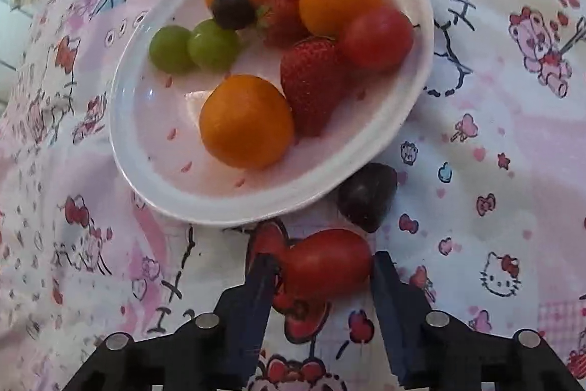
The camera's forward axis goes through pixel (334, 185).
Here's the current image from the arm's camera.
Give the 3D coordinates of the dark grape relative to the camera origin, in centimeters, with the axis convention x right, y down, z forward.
-4.8, -9.4, 14.6

